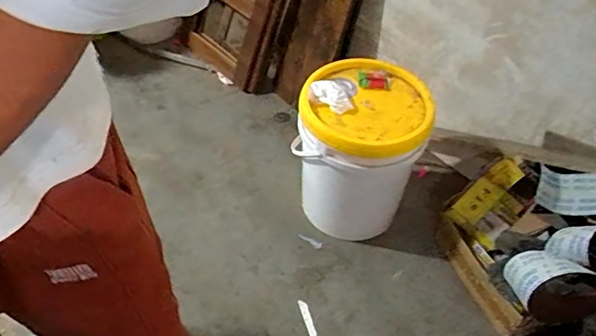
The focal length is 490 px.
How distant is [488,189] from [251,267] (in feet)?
2.09

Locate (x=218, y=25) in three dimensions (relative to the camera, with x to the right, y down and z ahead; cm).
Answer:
(-29.2, -52.3, 180.3)

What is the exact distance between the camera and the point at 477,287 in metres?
1.21

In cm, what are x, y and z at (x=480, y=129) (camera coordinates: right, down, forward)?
(58.5, -12.5, 157.4)

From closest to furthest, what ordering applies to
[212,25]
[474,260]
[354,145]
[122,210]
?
[122,210] → [354,145] → [474,260] → [212,25]

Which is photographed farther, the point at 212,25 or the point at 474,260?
the point at 212,25

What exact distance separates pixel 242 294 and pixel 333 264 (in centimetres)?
25.3

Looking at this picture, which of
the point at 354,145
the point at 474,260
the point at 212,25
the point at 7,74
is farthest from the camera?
the point at 212,25

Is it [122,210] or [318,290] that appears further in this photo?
[318,290]

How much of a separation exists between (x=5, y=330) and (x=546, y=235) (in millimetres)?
1275

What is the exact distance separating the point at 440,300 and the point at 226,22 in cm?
119.0

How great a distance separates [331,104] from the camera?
1.14 metres

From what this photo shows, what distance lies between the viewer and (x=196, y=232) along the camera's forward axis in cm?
139.2

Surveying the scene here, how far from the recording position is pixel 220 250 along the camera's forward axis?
1.34 m

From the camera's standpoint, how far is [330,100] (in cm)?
114.8

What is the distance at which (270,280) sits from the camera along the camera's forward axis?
1.29m

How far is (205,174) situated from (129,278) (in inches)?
38.47

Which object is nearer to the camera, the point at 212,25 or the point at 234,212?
the point at 234,212

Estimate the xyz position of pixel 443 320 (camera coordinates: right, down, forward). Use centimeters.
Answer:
(35.8, 37.6, 120.9)

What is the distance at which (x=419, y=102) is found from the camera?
116.1 centimetres

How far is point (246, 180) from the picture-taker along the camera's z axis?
4.738ft

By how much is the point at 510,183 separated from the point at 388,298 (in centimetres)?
44.5

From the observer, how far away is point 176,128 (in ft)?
5.34
